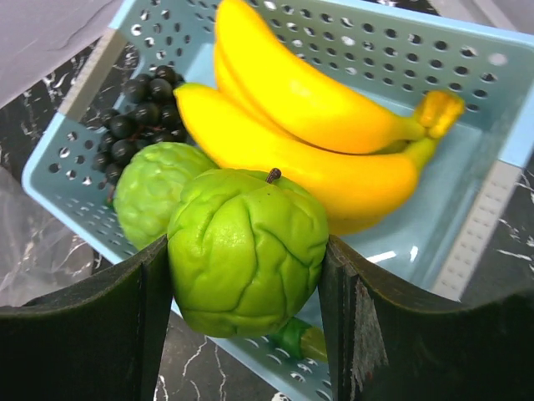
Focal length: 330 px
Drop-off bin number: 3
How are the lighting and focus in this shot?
Well lit, slightly soft focus

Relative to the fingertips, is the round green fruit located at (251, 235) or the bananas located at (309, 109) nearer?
round green fruit

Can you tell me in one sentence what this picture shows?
A black gripper holds a round, bumpy green fruit over a light blue perforated basket containing yellow bananas, dark grapes and other green produce.

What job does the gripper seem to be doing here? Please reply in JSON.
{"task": "picking up or placing a green fruit", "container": "light blue basket"}

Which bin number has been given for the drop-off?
The drop-off bin number is 3.

